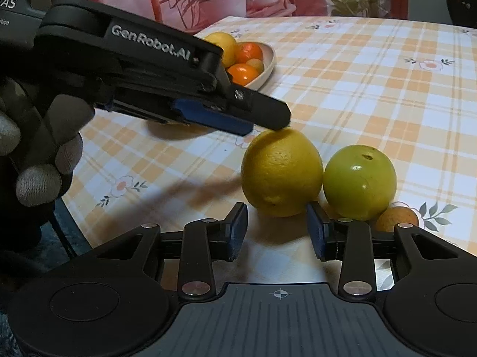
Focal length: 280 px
| the yellow citrus est. width (inches) | 1.9 |
| Distance (the green fruit located at (x=358, y=181), the tabletop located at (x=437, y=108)) (inches) | 6.0 |
| closer to viewer the tabletop vs the yellow citrus | yellow citrus |
